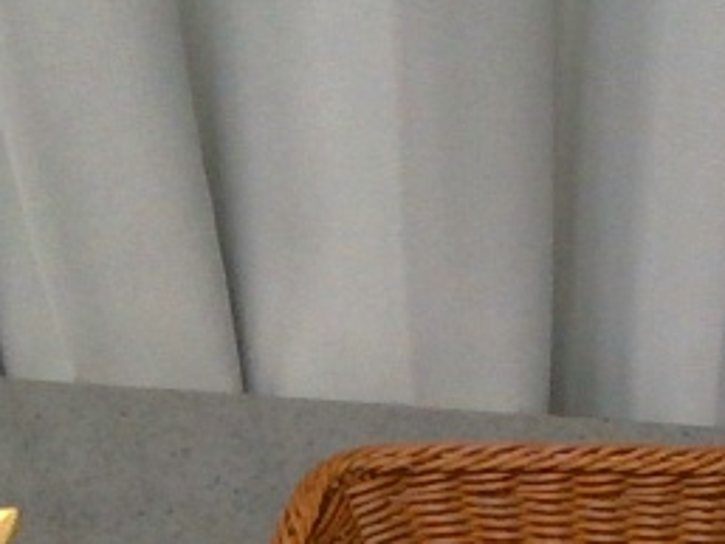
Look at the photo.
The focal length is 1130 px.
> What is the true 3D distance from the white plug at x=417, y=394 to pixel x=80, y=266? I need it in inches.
White plug not visible
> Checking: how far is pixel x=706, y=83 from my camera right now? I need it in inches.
20.0in
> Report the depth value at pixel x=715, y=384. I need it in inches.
22.6in
